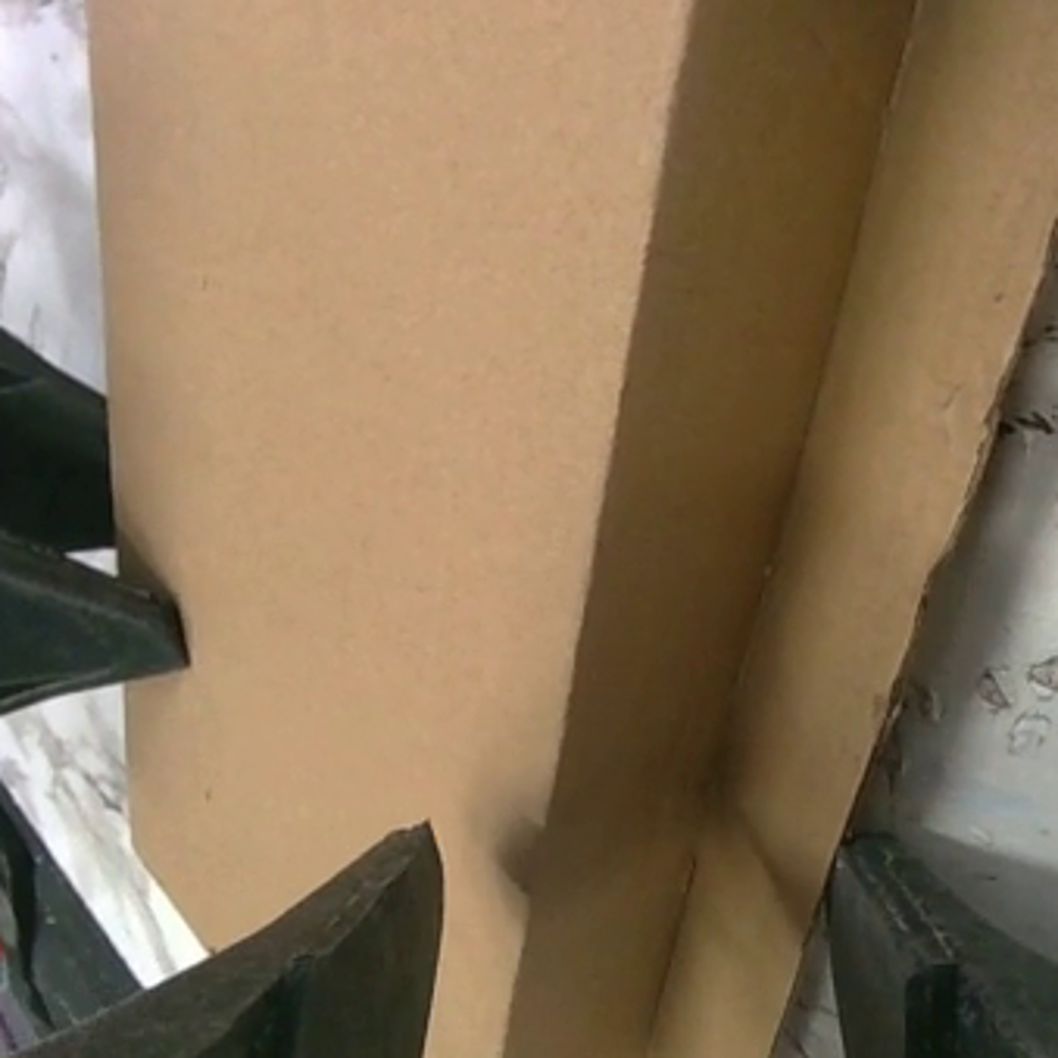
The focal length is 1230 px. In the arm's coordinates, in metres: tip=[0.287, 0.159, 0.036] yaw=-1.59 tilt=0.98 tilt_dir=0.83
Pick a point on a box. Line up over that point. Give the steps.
Box: at (569, 294)
Where the gripper would land: (728, 813)
Offset right in the picture ≈ 0.003 m
Offset up in the picture ≈ 0.064 m
Picture right, in the arm's axes = (cos(yaw), sin(yaw)) = (cos(-1.59), sin(-1.59)) = (-0.019, -1.000)
Picture up, in the arm's axes = (-sin(yaw), cos(yaw)) = (1.000, -0.019)
Move = offset right × picture right + offset up × picture up = 0.003 × (-0.019, -1.000) + 0.064 × (1.000, -0.019) = (0.064, -0.004) m
Target = tip + move = (0.287, 0.159) + (0.064, -0.004) = (0.351, 0.155) m
Length of the move = √(0.064² + (-0.004)²) = 0.064 m
Lined up before the move (within 0.02 m)? 0.064 ≥ 0.02, so no
